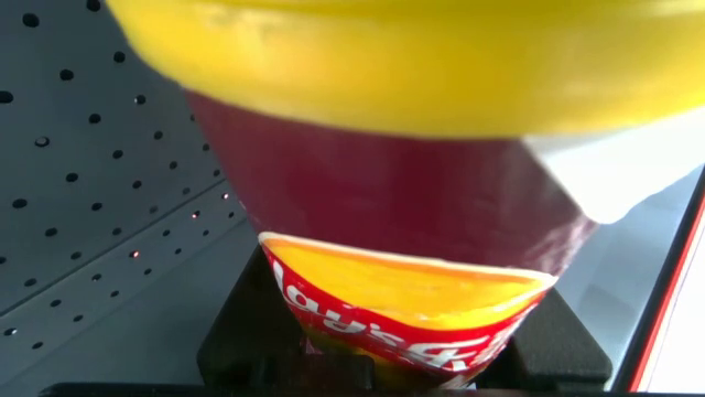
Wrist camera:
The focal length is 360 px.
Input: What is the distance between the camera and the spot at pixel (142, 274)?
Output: 265mm.
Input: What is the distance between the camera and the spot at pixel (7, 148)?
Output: 166mm.
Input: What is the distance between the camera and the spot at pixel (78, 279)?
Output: 228mm.
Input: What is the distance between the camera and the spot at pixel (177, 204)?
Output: 257mm.
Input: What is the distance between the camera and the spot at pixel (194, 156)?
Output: 246mm.
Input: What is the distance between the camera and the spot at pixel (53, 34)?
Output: 156mm.
